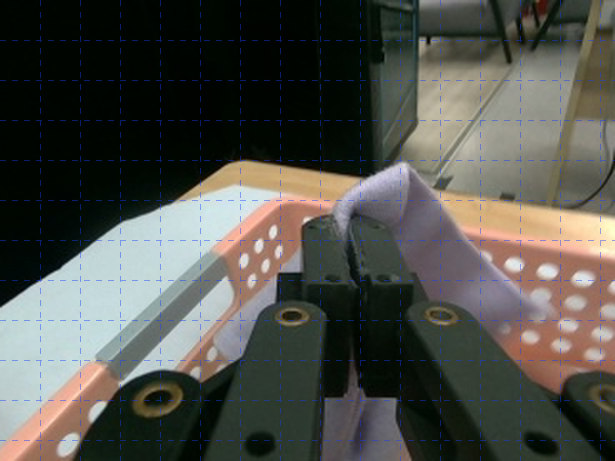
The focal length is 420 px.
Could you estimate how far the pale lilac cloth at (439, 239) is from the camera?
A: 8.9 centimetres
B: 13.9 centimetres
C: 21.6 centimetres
B
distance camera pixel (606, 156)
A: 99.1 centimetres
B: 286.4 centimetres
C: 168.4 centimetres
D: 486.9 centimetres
C
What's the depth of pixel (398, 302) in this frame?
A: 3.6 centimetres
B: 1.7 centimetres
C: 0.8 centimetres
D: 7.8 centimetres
D
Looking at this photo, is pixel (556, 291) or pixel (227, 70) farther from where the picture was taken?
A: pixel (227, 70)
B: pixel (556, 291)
A
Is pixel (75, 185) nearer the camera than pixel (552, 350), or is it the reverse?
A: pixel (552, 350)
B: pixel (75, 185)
A
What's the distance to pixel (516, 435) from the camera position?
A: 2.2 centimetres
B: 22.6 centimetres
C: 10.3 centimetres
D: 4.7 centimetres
D
